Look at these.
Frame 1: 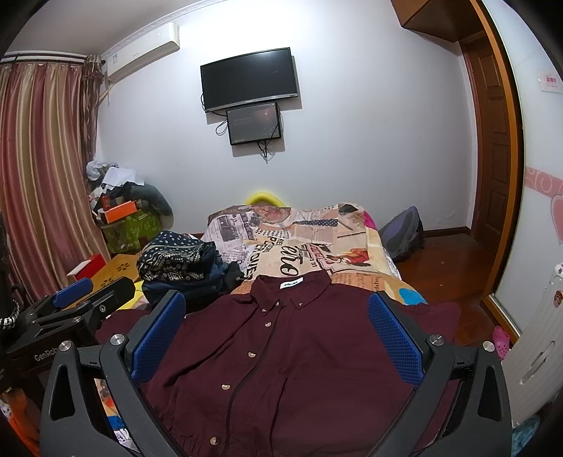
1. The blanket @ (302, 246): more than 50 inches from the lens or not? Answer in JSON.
{"value": false}
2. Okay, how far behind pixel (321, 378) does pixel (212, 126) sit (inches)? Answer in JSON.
{"value_in": 50.2}
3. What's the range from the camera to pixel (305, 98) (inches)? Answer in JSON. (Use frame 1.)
{"value_in": 54.4}
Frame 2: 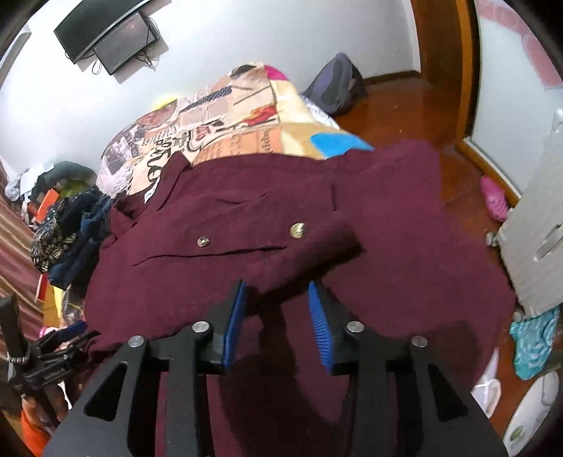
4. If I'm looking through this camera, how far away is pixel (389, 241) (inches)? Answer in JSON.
{"value_in": 5.5}
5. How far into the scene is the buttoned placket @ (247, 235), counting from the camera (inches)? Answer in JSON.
{"value_in": 6.9}
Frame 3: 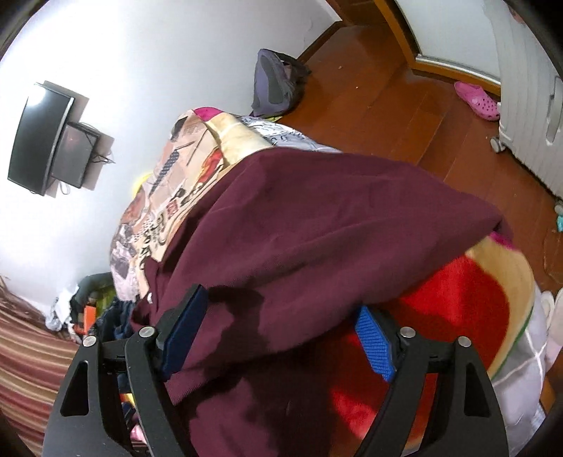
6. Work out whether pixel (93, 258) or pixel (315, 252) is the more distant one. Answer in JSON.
{"value": "pixel (93, 258)"}
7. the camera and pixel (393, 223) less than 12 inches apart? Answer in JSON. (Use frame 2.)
{"value": true}
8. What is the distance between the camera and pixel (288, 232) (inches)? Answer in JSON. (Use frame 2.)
{"value_in": 6.7}
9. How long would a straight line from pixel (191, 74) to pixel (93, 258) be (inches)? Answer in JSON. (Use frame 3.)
{"value_in": 63.4}
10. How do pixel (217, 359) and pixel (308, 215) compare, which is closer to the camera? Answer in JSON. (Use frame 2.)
{"value": "pixel (217, 359)"}
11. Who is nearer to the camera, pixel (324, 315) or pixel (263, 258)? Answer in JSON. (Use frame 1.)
{"value": "pixel (324, 315)"}
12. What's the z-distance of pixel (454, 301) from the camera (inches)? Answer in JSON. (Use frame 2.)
{"value_in": 4.0}
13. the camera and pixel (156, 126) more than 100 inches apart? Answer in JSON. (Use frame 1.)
{"value": false}
